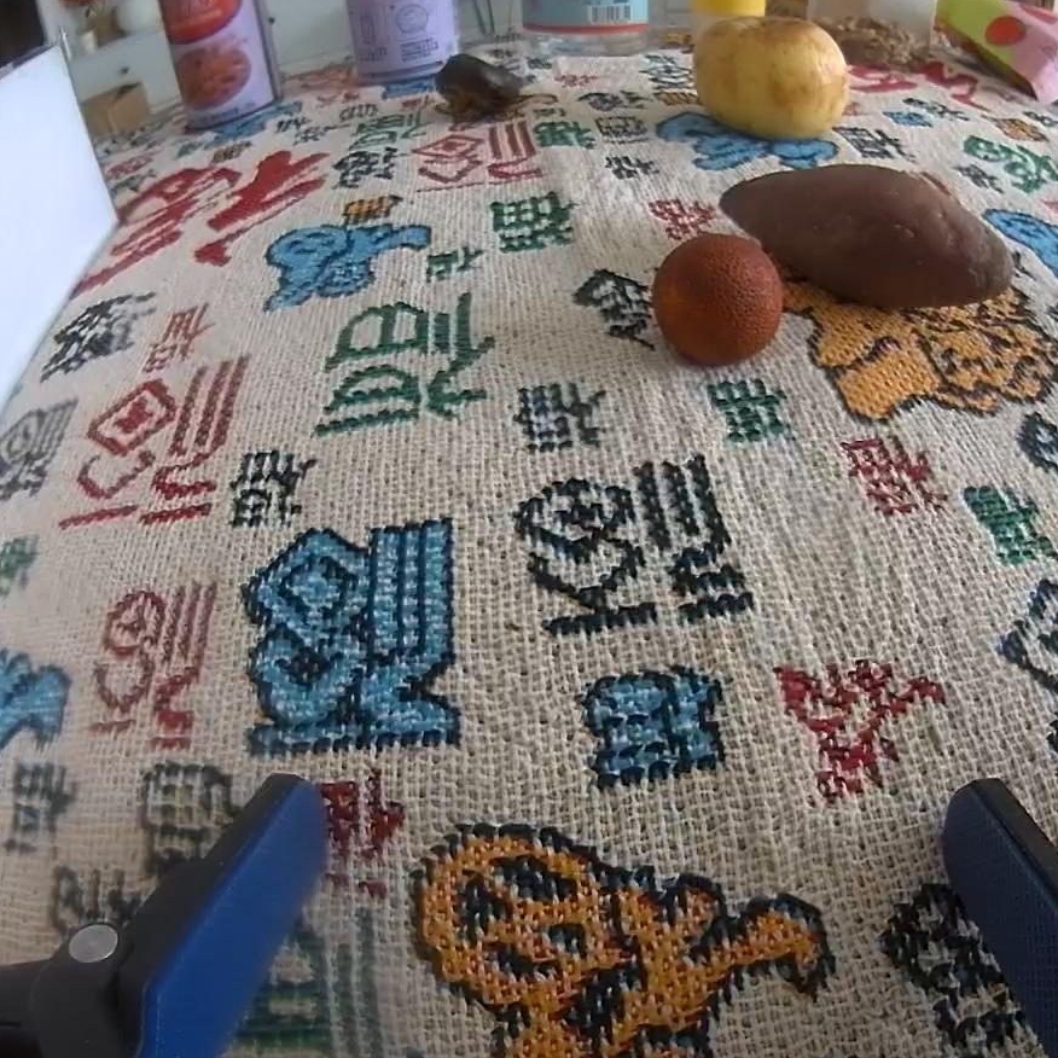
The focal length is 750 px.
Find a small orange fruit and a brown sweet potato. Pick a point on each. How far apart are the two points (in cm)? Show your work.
Small orange fruit: pixel (715, 297), depth ≈ 15.9 cm
Brown sweet potato: pixel (870, 234), depth ≈ 17.2 cm
Offset in the image plane ≈ 5.0 cm
Depth offset = 17.2 − 15.9 = 1.3 cm
Total distance = √(offset in the image plane² + depth offset²) = √(5.0² + 1.3²) = 5.2 cm
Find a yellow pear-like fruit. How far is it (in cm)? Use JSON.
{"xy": [769, 77], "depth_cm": 24.2}
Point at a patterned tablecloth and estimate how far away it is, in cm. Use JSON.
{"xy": [519, 621], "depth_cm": 13.4}
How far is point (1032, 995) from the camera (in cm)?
7.3
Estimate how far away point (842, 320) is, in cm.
18.9
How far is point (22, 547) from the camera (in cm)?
14.6
